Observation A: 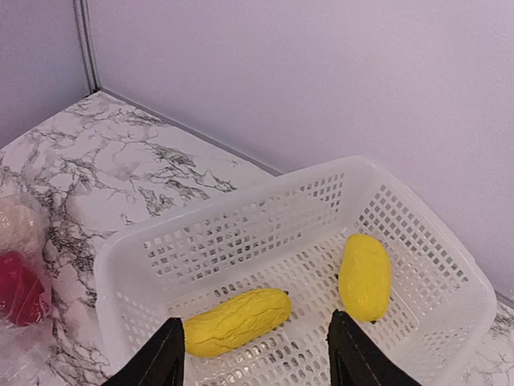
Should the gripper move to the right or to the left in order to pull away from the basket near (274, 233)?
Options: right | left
left
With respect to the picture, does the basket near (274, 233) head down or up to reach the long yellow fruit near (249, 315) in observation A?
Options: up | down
down
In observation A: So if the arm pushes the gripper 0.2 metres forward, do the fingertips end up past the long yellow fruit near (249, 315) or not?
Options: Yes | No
Yes
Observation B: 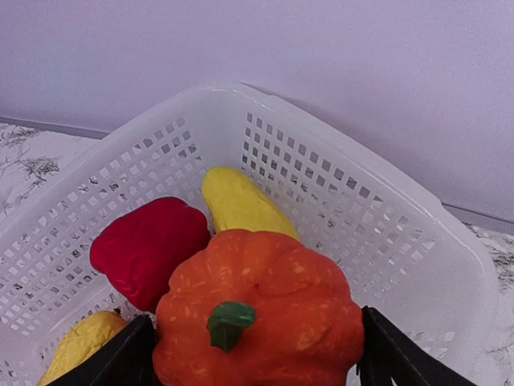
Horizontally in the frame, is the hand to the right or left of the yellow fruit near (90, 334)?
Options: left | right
right
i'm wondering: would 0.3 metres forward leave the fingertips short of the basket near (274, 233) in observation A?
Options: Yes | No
No
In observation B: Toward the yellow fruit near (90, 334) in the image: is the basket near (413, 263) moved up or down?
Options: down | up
down
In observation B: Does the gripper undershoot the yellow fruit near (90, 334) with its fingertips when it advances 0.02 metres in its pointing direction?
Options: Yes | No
Yes
